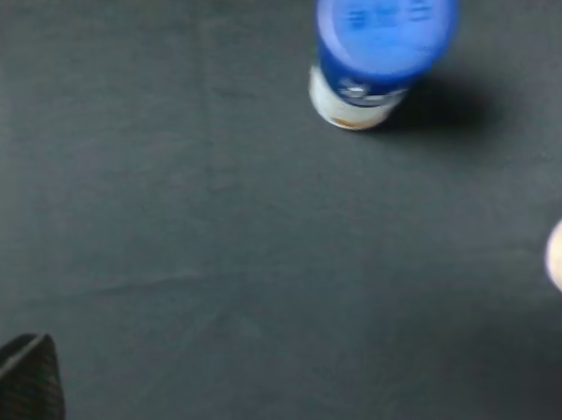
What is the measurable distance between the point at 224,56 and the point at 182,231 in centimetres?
11.1

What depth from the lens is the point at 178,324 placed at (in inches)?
15.97

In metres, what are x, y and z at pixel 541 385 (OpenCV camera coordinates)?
(0.159, 0.107, 0.398)

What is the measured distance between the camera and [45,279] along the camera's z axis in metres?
0.408

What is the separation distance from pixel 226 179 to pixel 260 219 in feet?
0.108

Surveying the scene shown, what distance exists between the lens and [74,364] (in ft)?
1.341

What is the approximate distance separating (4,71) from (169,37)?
0.104 metres

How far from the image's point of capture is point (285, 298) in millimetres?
403

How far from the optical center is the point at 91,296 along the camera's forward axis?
0.407 metres

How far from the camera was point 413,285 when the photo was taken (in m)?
0.399

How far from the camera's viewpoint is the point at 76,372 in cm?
40.9

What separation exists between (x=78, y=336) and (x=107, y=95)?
15.0cm

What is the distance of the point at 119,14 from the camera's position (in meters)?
0.405

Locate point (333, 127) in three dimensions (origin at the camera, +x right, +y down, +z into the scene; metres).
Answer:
(0.032, -0.051, 0.400)

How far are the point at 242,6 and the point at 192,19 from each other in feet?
0.105

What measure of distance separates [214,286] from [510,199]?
0.620ft

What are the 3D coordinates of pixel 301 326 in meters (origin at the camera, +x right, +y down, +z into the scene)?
(0.013, 0.072, 0.403)

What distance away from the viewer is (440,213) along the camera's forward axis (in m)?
0.398
